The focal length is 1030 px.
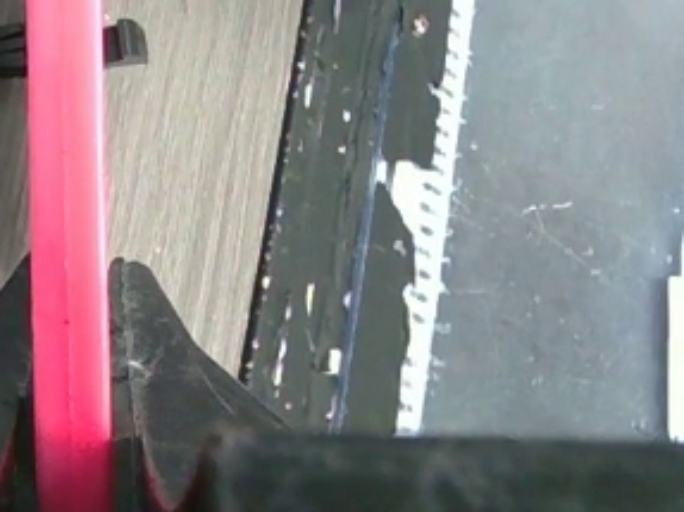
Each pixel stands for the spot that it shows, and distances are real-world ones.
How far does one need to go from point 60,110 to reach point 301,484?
0.174 ft

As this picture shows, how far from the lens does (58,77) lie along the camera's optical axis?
80 millimetres

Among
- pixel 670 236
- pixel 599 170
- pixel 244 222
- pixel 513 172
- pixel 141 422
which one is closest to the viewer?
pixel 141 422

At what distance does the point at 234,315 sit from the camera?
438 millimetres

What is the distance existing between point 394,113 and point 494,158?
95 millimetres

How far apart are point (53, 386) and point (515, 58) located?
1.855 ft

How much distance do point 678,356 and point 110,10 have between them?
0.522 metres

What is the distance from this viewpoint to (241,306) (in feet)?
1.450

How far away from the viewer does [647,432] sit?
2.447 feet

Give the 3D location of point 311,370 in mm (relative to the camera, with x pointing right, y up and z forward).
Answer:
(-16, -51, 477)

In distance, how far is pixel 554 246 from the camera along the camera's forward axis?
65.0cm

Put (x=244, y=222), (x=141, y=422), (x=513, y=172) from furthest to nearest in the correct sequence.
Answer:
(x=513, y=172) → (x=244, y=222) → (x=141, y=422)

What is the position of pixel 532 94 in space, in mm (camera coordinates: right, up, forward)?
(107, 96, 637)

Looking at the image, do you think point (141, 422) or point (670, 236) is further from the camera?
point (670, 236)

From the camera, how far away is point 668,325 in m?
0.773

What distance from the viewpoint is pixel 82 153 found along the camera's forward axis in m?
0.081

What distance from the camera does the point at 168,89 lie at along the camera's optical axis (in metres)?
0.407

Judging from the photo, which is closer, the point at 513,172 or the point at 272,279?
the point at 272,279

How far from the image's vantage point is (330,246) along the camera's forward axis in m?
0.489

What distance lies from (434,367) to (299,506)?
1.713 feet

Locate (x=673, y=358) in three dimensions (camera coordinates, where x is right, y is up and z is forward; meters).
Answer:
(0.214, -0.066, 0.770)

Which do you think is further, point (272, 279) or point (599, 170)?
point (599, 170)
